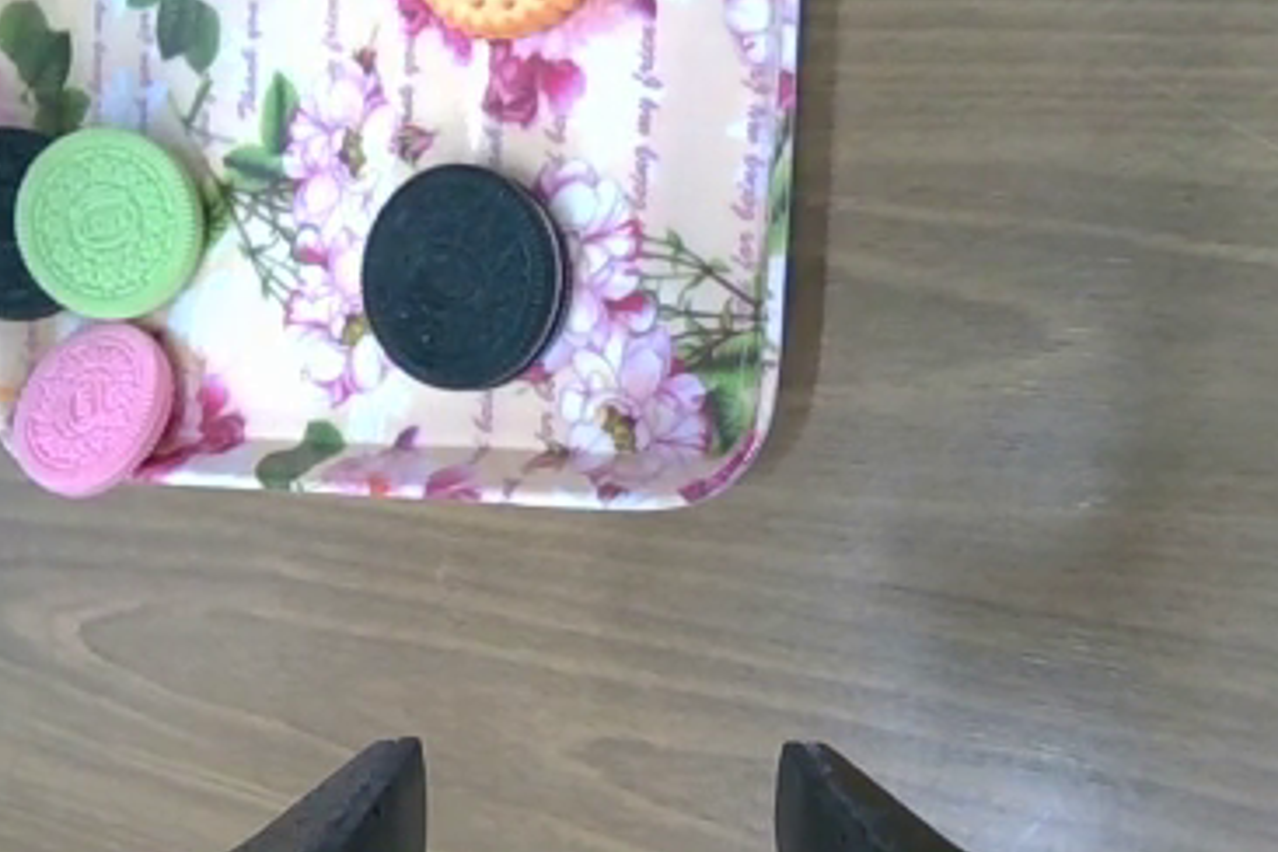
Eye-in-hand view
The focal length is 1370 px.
Panning which way, right or left, would carry the pink cookie near [92, 410] out of view before it ever reaches the centre?
Options: left | right
=> right
In a horizontally flipped copy of this photo, which side of the black cookie near [466, 263] would the green round cookie near [109, 218] be on: left or right?
Options: right | left
=> right
If this image were shown on a transparent display and viewed from its back, is the black cookie near [466, 263] to the right or left of the pink cookie near [92, 410]?
Options: left | right
=> left
If rows were numbered upward starting from the bottom edge, which of the pink cookie near [92, 410] or the green round cookie near [109, 218] would be in a lower-numbered row?
Options: the green round cookie | the pink cookie
=> the pink cookie
